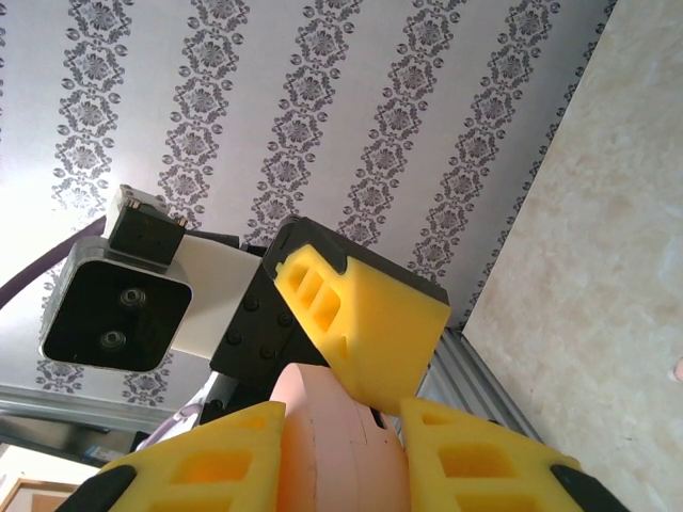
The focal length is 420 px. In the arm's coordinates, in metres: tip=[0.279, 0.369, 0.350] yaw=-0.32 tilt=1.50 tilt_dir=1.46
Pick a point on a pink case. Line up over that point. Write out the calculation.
Pink case: at (345, 464)
Going straight down, the gripper lands at: (344, 419)
Offset right in the image ≈ 0.007 m
Offset up in the image ≈ -0.014 m
Image right, in the arm's axes = (cos(yaw), sin(yaw)) = (cos(-0.32), sin(-0.32)) = (0.949, -0.315)
Image up, in the arm's axes = (-sin(yaw), cos(yaw)) = (0.315, 0.949)
Move = offset right × image right + offset up × image up = 0.007 × (0.949, -0.315) + (-0.014) × (0.315, 0.949) = (0.002, -0.015) m
Target = tip + move = (0.279, 0.369) + (0.002, -0.015) = (0.281, 0.354) m
Distance to move = √(0.002² + (-0.015)²) = 0.015 m
Lined up before the move (within 0.02 m)? 0.015 < 0.02, so yes
